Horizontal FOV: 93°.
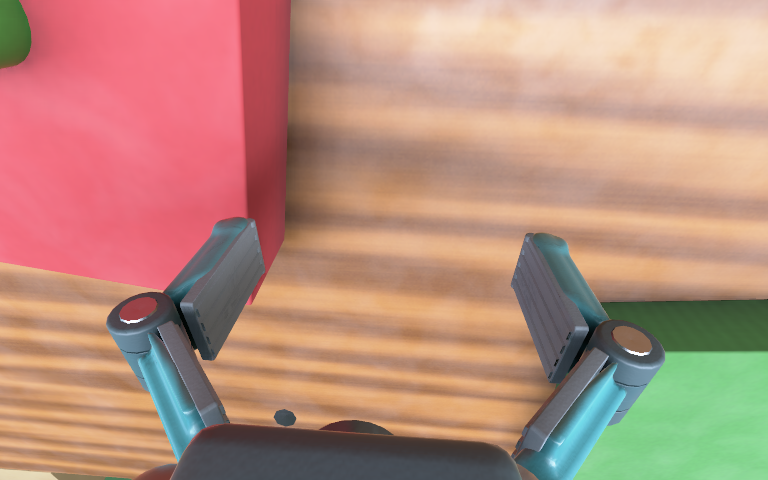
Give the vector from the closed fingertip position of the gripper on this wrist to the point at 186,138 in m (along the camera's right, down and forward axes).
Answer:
(-0.087, -0.048, 0.021)

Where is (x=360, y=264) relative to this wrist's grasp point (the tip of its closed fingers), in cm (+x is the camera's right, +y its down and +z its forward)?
(-2.0, 1.5, 14.6)

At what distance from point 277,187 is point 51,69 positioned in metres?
0.110

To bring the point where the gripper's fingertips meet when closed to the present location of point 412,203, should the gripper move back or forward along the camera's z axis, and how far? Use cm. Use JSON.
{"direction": "forward", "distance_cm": 11.2}

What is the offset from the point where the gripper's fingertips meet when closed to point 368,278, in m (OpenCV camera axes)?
(-0.014, 0.027, 0.154)

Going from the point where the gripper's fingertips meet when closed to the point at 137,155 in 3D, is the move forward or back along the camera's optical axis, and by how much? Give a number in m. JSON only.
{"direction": "forward", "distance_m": 0.028}

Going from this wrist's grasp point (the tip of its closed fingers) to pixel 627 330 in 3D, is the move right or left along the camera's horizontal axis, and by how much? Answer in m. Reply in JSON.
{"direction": "right", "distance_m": 0.059}

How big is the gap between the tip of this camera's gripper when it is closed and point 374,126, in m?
0.111

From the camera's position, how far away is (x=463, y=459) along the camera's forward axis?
33 millimetres

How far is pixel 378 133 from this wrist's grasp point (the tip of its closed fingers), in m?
0.110

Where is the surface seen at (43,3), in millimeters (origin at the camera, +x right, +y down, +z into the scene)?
(-123, -86, 132)

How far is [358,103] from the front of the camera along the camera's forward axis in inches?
8.37

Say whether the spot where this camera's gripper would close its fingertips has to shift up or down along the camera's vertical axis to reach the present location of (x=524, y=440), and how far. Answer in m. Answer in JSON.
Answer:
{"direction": "down", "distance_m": 0.036}

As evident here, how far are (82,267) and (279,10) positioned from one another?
17.7 cm

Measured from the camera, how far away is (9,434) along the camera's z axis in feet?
1.612

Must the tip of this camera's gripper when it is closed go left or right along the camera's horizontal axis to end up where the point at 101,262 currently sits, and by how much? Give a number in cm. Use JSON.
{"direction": "left", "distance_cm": 15.9}

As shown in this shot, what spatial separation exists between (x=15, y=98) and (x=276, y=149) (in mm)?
109

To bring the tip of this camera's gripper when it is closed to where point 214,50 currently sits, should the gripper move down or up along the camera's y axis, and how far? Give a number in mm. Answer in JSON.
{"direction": "up", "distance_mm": 76}

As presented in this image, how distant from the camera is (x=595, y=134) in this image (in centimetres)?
21.4

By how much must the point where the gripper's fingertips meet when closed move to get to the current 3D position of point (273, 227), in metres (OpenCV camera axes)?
(-0.072, -0.012, 0.097)
